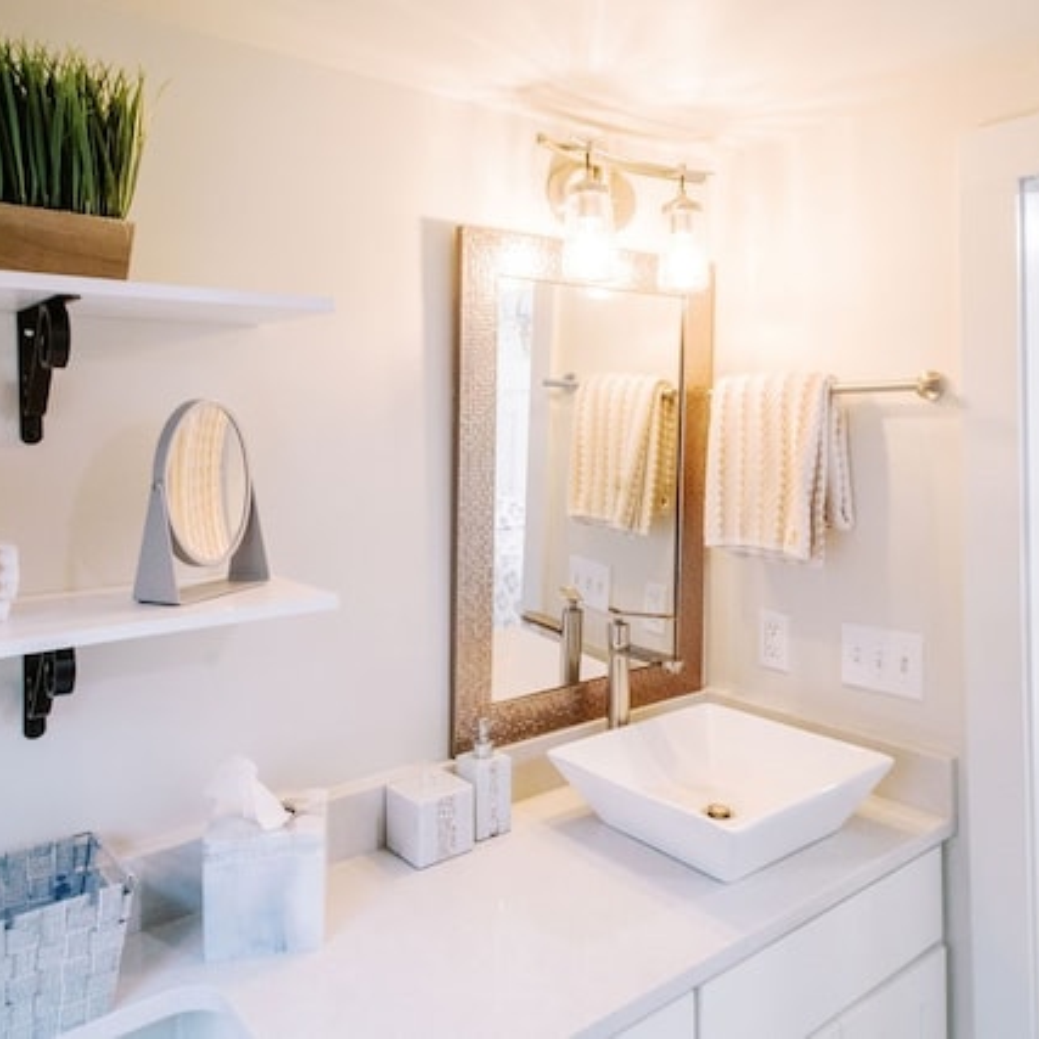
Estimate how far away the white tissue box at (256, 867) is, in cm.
116.7
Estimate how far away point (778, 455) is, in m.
1.72
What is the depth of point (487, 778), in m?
1.51
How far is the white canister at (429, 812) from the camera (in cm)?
143.6
